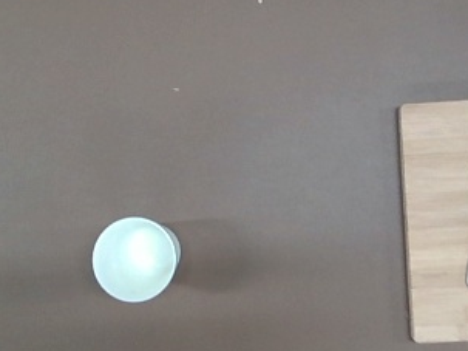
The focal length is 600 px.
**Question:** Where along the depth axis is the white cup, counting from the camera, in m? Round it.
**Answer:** 0.55 meters.

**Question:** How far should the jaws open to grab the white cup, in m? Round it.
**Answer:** 0.08 meters.

